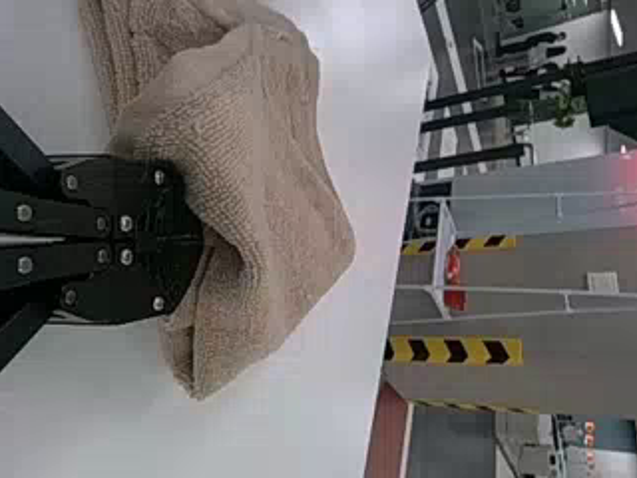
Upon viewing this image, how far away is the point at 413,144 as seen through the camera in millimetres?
645

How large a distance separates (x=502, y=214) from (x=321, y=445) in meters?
2.315

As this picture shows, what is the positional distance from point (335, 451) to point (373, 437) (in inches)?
88.85

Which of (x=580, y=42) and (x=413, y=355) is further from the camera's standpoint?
(x=580, y=42)

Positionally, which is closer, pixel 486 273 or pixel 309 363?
pixel 309 363

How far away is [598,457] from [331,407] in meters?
13.063

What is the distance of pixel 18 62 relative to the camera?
0.629 feet

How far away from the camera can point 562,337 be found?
1.843 meters

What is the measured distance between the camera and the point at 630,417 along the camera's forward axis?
2149 millimetres

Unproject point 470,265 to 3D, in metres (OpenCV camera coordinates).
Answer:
(0.827, 0.145, 2.292)

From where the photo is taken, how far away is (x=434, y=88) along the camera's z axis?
4.322 metres

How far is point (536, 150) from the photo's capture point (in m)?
9.046

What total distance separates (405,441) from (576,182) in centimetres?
193.3

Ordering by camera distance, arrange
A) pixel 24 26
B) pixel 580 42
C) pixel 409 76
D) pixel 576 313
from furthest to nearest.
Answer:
pixel 580 42 > pixel 576 313 > pixel 409 76 > pixel 24 26

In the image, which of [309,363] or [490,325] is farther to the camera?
[490,325]

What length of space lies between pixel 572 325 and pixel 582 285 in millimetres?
217

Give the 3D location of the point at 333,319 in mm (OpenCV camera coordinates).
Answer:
(14, 74, 396)

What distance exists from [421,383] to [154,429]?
241.4 centimetres

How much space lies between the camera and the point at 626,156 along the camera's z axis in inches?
91.06

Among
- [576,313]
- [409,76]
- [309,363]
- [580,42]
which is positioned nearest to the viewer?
[309,363]

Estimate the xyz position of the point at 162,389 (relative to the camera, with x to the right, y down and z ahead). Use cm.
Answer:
(-8.4, 8.1, 23.8)

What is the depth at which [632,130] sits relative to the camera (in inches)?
69.63

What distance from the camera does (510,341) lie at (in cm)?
194.2
